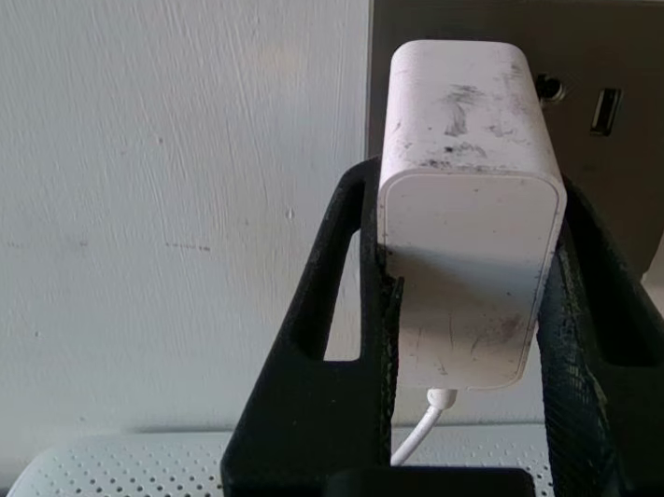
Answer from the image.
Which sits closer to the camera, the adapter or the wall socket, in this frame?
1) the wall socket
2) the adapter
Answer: 2
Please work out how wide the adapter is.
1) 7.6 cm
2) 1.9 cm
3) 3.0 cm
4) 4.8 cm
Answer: 3
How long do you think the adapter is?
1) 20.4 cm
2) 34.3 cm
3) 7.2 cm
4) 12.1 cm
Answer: 3
